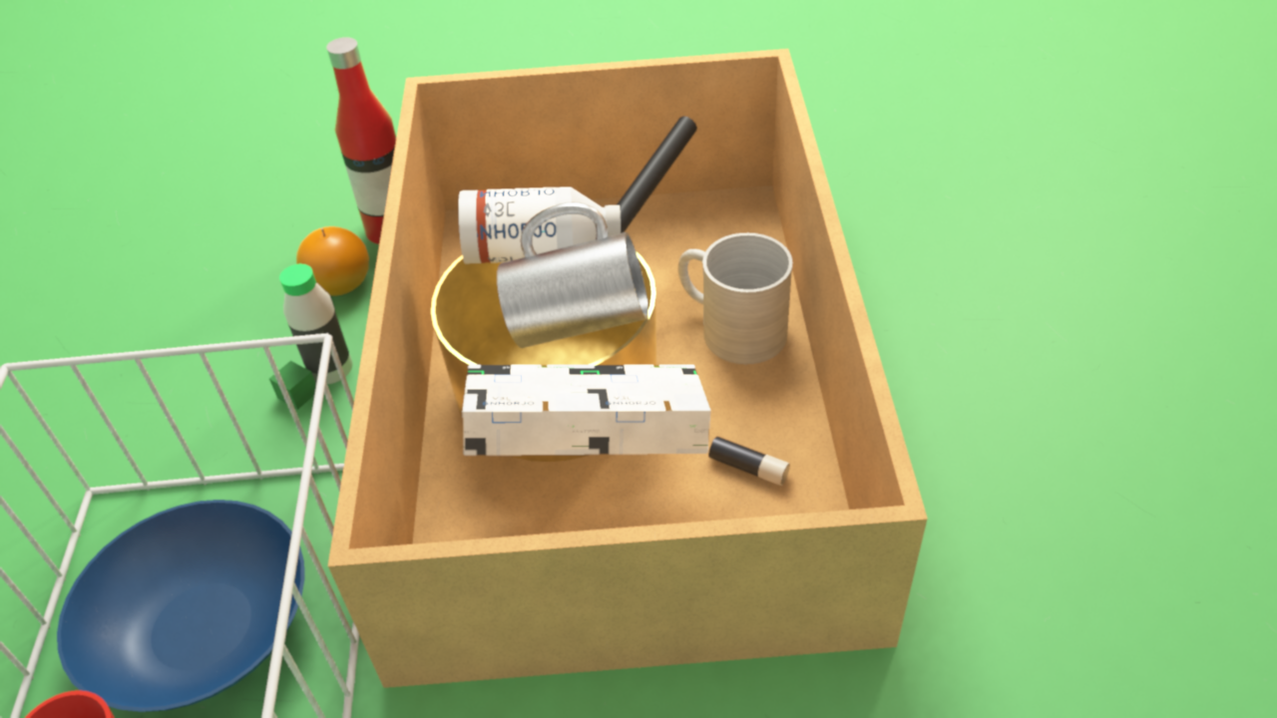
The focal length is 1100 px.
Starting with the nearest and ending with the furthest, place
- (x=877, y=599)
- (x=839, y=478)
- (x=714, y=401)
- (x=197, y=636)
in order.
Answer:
(x=877, y=599) → (x=197, y=636) → (x=839, y=478) → (x=714, y=401)

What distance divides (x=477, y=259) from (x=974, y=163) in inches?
24.48

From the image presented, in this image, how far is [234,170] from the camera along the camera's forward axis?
133.7 cm

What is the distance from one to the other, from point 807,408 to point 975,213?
35.1cm

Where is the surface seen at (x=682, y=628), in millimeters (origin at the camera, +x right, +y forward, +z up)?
(33, 813, -200)

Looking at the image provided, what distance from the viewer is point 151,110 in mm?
1439

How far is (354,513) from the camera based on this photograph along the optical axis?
2.489ft

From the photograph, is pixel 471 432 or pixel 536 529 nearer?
pixel 471 432

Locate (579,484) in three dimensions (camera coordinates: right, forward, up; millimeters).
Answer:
(-53, 974, -111)

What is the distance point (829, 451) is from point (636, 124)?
0.430 metres

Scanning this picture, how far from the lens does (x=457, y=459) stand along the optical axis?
100.1 cm

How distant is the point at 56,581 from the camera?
0.925 m

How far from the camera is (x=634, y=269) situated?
0.971 metres

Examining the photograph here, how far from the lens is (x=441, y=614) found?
0.779 metres

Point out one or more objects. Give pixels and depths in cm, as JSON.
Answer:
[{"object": "mug", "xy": [571, 283], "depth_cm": 90.7}, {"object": "bottle", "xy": [312, 319], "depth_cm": 101.8}]

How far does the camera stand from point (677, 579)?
76.5 centimetres

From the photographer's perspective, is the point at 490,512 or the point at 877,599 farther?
the point at 490,512

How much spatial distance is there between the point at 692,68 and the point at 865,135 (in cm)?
28.4
